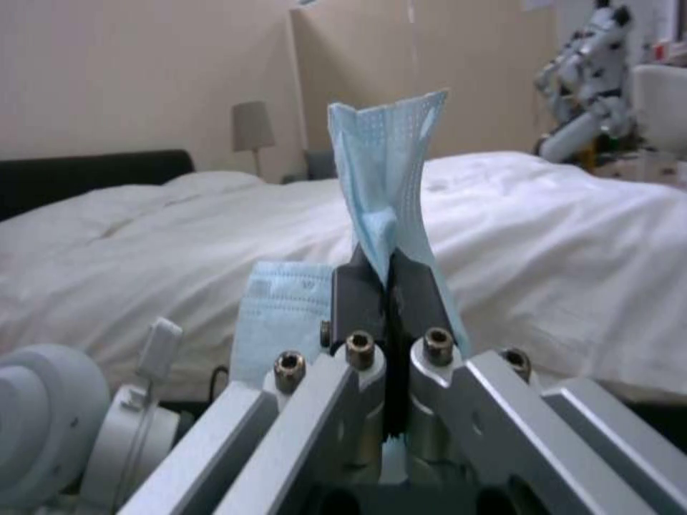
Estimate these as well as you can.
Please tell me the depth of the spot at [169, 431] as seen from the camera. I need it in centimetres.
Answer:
I'd estimate 30.4 centimetres.
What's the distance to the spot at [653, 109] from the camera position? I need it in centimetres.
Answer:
The camera is 213.4 centimetres from the spot at [653, 109].
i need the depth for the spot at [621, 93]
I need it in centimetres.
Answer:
The camera is 208.1 centimetres from the spot at [621, 93].
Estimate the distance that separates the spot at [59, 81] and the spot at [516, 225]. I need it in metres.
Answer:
The distance is about 1.783 metres.
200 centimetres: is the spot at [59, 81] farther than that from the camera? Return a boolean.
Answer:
False
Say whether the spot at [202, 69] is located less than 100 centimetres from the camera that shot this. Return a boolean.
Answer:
False
